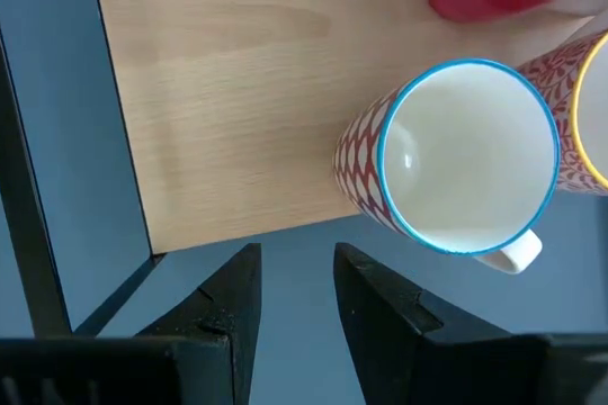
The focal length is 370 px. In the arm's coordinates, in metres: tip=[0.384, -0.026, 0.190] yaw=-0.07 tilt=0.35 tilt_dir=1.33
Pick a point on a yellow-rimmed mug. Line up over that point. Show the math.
Yellow-rimmed mug: at (580, 74)
Spot straight below the gripper: (275, 224)
Error right in the image ≈ 0.126 m
Error up in the image ≈ 0.073 m
Image right, in the arm's axes = (cos(yaw), sin(yaw)) = (cos(-0.07), sin(-0.07)) = (0.998, -0.070)
Image up, in the arm's axes = (-sin(yaw), cos(yaw)) = (0.070, 0.998)
Move = error right × image right + error up × image up = 0.126 × (0.998, -0.070) + 0.073 × (0.070, 0.998) = (0.131, 0.064) m
Goal = tip + move = (0.384, -0.026) + (0.131, 0.064) = (0.515, 0.038) m
Length of the move = √(0.131² + 0.064²) = 0.146 m
Already lined up (within 0.02 m)? 0.146 ≥ 0.02, so no
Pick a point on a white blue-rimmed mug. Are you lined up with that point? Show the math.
White blue-rimmed mug: at (477, 169)
Spot straight below the gripper: (275, 224)
Error right in the image ≈ 0.092 m
Error up in the image ≈ 0.033 m
Image right, in the arm's axes = (cos(yaw), sin(yaw)) = (cos(-0.07), sin(-0.07)) = (0.998, -0.070)
Image up, in the arm's axes = (-sin(yaw), cos(yaw)) = (0.070, 0.998)
Move = error right × image right + error up × image up = 0.092 × (0.998, -0.070) + 0.033 × (0.070, 0.998) = (0.094, 0.026) m
Goal = tip + move = (0.384, -0.026) + (0.094, 0.026) = (0.478, 0.000) m
Length of the move = √(0.094² + 0.026²) = 0.098 m
Lined up (within 0.02 m)? 0.098 ≥ 0.02, so no
